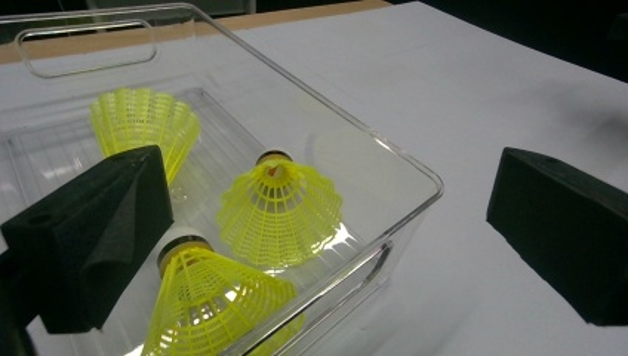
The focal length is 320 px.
> Can you tell if the spot at pixel (397, 174) is closer to the camera than the spot at pixel (219, 111)? (Y/N)
Y.
> what is distance between the spot at pixel (439, 73) and the spot at pixel (178, 294)
Report lengths in mm.
408mm.
> Which is the more faraway one, the spot at pixel (362, 260) or the spot at pixel (30, 156)?
The spot at pixel (30, 156).
> Estimate the camera's range to the spot at pixel (178, 294). Report lengths in mm.
145mm.
